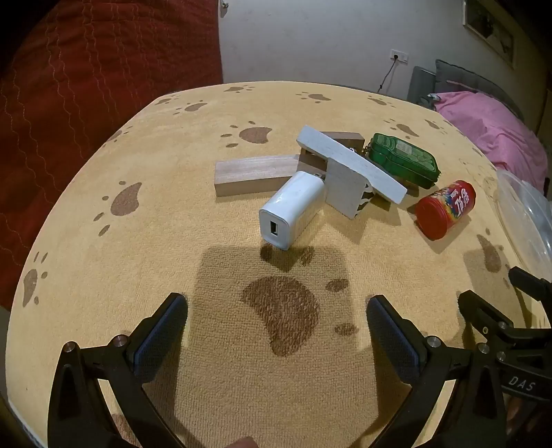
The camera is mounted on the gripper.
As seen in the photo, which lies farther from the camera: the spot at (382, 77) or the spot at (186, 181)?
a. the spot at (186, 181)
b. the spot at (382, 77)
b.
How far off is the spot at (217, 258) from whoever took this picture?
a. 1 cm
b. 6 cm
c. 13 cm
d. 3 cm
c.
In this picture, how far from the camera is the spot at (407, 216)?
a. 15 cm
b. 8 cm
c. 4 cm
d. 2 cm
a.
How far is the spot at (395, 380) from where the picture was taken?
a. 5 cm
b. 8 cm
b.
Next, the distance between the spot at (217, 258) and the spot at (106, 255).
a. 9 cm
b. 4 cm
a.
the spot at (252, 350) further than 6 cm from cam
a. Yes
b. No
a.
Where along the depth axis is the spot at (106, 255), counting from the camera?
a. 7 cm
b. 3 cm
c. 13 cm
c.
